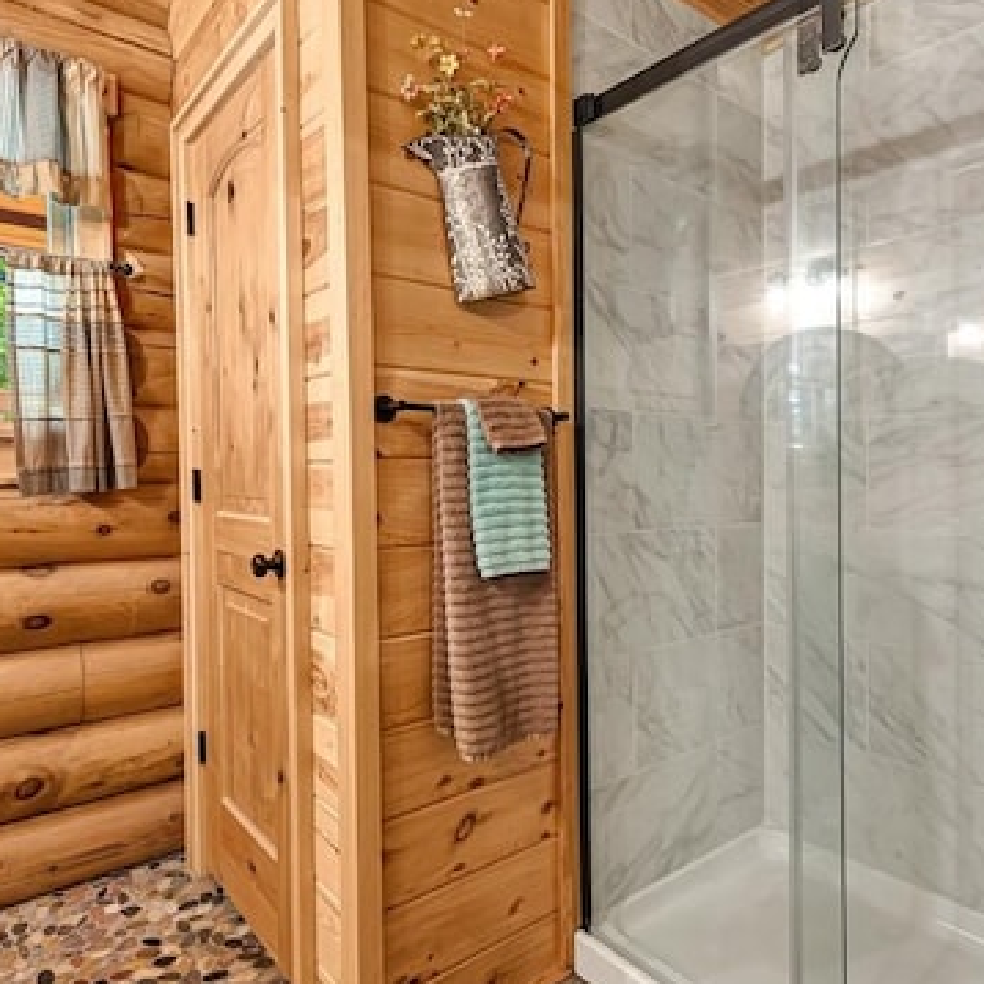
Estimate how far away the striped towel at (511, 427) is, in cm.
146.6
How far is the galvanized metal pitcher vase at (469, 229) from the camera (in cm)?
145.9
